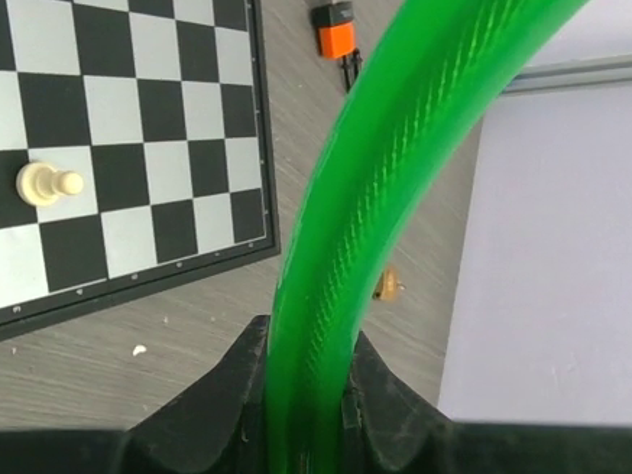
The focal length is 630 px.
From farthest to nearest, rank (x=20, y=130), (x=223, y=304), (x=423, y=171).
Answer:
1. (x=223, y=304)
2. (x=20, y=130)
3. (x=423, y=171)

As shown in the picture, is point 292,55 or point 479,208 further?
point 479,208

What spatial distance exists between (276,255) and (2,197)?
216mm

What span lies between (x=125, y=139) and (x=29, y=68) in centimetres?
6.3

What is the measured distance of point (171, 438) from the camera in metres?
0.07

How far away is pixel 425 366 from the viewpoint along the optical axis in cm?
76.7

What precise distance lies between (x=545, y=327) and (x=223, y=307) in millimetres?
509

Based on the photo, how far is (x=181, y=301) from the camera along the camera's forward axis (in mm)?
410

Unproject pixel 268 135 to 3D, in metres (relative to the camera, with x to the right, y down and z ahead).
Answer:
(-0.034, -0.073, 0.453)

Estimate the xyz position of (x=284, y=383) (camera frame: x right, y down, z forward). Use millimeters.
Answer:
(-5, 21, 90)

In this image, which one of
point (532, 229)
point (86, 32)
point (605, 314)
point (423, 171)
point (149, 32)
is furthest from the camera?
point (532, 229)

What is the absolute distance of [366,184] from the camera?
0.07m

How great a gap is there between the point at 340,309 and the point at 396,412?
0.75 inches

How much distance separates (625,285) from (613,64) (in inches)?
12.19

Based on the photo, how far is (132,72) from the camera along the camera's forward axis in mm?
349

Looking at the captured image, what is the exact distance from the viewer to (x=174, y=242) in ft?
1.24

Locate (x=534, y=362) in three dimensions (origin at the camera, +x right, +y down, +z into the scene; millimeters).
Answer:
(277, 159, 789)

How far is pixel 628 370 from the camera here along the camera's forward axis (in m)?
0.73

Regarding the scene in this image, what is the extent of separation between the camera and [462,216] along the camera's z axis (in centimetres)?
86.1

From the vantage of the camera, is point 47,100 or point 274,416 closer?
point 274,416

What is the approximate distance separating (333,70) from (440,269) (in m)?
0.33

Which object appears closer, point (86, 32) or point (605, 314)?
point (86, 32)

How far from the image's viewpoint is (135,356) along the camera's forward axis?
378 millimetres
